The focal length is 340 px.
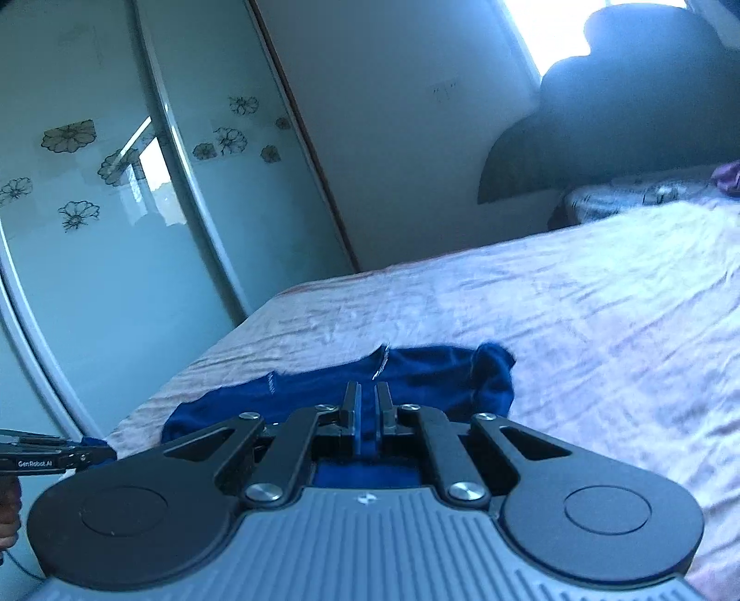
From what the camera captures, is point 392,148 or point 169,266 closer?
point 169,266

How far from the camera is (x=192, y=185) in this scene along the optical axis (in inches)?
41.18

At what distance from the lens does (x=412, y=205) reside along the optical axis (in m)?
1.614

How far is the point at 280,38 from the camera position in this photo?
142.9 centimetres

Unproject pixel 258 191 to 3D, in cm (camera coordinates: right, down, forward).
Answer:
(-45.5, -49.2, 135.4)

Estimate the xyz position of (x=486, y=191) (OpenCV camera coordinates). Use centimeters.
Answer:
(53.4, -51.9, 141.7)

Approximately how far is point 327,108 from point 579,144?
121.9 centimetres

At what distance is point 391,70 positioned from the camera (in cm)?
134.4

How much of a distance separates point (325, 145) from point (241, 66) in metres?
0.622

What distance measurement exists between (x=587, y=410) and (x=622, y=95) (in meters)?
1.487

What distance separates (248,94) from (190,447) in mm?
1699

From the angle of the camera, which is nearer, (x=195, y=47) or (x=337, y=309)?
(x=337, y=309)

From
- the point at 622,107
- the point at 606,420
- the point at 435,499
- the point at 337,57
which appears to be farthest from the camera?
the point at 337,57

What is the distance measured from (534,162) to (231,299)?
1354 millimetres

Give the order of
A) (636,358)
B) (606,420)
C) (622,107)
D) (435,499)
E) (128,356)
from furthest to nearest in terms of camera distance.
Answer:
(622,107), (128,356), (636,358), (606,420), (435,499)

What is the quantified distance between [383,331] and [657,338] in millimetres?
389

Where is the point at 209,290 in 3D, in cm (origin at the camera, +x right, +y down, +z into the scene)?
(-55.3, -6.0, 112.9)

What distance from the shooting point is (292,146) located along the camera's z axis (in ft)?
5.148

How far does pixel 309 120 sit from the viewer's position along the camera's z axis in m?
1.615

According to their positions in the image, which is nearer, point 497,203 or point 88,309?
point 88,309

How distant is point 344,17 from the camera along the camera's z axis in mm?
1278

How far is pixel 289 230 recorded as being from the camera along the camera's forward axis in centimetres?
149.2

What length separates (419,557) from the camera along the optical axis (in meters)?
0.040
